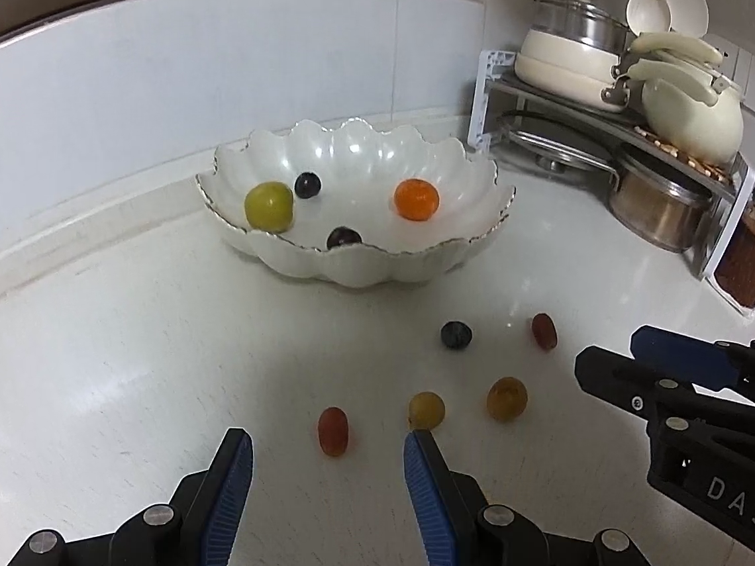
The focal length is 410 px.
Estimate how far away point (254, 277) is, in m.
0.342
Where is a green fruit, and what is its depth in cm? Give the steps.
Pixel: (267, 203)
Edge pixels: (244, 207), (293, 207)
Span in pixels = 293 - 244 = 49 px
True span ≈ 4.3 cm
Depth = focal length × true span / span in pixels = 410 × 4.3 / 49 = 36.0 cm
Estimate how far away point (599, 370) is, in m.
0.129
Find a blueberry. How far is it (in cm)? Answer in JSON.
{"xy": [308, 185], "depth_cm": 41.1}
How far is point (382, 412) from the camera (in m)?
0.249
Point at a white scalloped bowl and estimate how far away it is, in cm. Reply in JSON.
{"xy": [359, 165], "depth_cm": 44.4}
